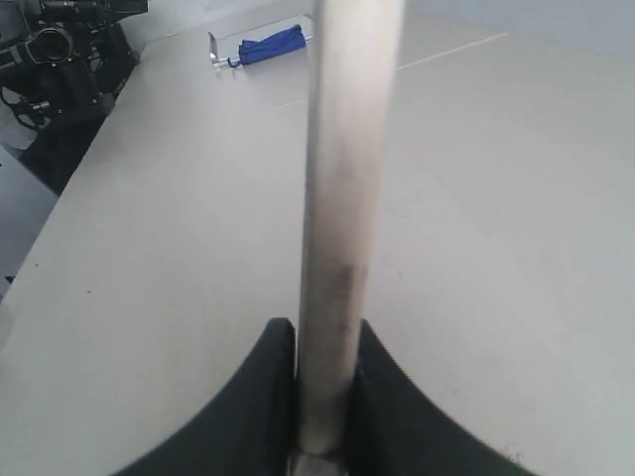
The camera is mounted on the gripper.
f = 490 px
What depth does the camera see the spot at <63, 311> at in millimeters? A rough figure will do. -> About 414 mm
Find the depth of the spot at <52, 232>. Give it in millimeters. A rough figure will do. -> About 561 mm
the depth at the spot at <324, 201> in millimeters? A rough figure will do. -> About 71 mm
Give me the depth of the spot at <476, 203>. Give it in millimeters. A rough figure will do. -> About 398 mm
